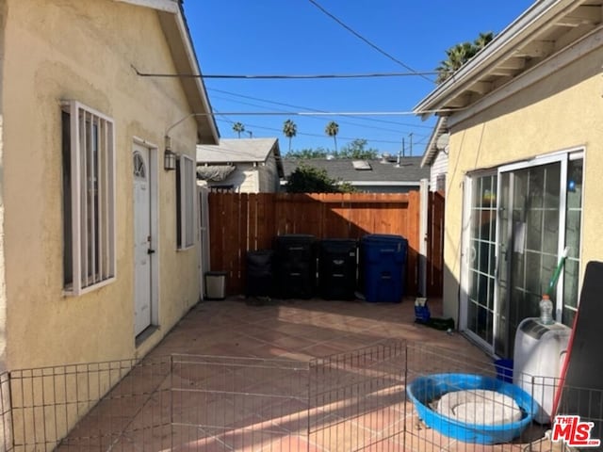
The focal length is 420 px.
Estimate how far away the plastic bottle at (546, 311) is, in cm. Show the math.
Edge pixels: (545, 293), (546, 324)
Actual span ≈ 25.0 cm
Apparent span = √((546 − 545)² + (324 − 293)²) = 31 px
Depth = focal length × actual span / apparent span = 420 × 25.0 / 31 = 338.7 cm
